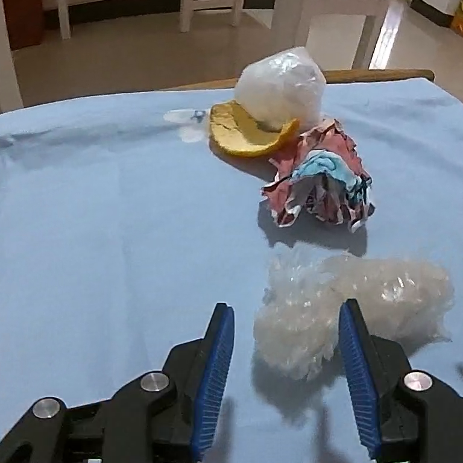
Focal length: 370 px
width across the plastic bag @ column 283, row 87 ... 5.8 centimeters.
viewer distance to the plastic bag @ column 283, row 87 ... 23.5 centimeters.
